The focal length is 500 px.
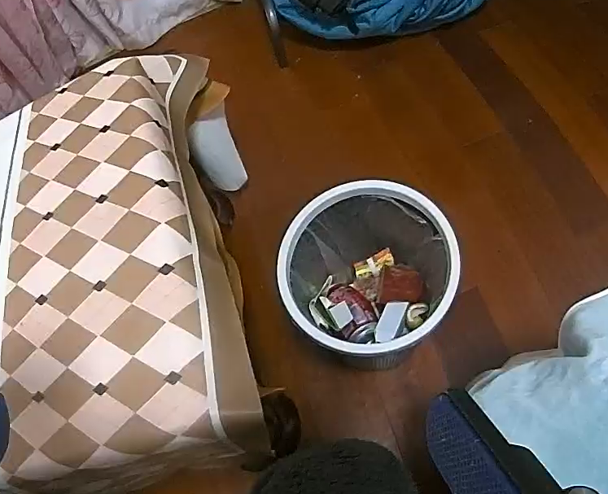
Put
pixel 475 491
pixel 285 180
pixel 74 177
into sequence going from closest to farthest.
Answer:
pixel 475 491, pixel 74 177, pixel 285 180

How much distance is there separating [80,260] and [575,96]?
114.5 centimetres

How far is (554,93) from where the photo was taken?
3.564 feet

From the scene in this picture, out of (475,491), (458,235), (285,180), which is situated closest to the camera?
(475,491)

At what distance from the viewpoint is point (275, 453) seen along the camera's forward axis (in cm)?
82.1

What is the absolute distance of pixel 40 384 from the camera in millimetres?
492

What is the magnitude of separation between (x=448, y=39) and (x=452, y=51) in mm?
49

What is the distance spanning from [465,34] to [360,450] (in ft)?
3.818

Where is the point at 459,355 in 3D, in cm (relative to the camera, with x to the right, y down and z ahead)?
(28.9, 19.5, 87.8)

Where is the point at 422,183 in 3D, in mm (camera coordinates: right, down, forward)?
(253, -133, 1045)

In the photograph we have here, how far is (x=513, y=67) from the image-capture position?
1141mm

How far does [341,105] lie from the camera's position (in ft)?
3.851

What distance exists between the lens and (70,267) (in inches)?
21.86

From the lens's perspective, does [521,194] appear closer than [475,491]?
No

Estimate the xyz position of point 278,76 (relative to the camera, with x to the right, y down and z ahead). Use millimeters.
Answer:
(-56, -443, 1254)

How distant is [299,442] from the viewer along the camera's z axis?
857 millimetres

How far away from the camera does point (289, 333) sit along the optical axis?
953 millimetres

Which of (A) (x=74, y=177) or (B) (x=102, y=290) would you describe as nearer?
(B) (x=102, y=290)

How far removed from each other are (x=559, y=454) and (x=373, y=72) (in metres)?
1.082

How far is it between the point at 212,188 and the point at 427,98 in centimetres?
55.0

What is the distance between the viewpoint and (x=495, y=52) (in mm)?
1169

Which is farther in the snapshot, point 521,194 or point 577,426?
point 521,194

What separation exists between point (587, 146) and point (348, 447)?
0.957 metres
